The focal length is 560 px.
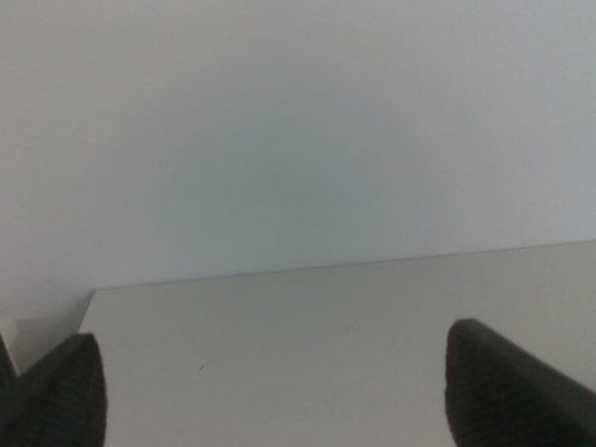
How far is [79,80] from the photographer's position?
0.573 metres

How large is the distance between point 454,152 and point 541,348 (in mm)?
223

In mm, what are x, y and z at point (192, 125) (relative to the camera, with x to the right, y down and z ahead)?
(-114, -106, 604)

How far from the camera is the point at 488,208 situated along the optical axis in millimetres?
675

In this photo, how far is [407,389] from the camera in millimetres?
512

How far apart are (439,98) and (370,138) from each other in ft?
0.271

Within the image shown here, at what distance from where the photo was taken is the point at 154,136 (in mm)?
606

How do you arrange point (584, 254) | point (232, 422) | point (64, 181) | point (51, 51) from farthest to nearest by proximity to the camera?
point (584, 254) → point (64, 181) → point (51, 51) → point (232, 422)

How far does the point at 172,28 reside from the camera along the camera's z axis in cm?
55.8

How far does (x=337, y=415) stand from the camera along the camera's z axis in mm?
487

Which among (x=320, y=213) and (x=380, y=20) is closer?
(x=380, y=20)

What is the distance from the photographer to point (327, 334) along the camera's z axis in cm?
58.7

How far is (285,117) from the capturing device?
609 millimetres

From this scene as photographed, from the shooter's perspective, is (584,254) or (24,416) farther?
(584,254)

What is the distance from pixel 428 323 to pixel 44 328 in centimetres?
47.4

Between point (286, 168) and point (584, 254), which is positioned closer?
point (286, 168)

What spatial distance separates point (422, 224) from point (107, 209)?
0.369 meters

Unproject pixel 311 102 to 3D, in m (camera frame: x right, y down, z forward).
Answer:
(0.014, -0.129, 0.604)

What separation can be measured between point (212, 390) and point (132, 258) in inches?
8.73

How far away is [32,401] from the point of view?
0.280 ft

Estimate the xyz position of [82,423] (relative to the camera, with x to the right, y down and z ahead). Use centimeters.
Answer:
(-4.0, 3.7, 10.3)

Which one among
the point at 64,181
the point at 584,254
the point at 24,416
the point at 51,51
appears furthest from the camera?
the point at 584,254

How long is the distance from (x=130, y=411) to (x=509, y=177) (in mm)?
476
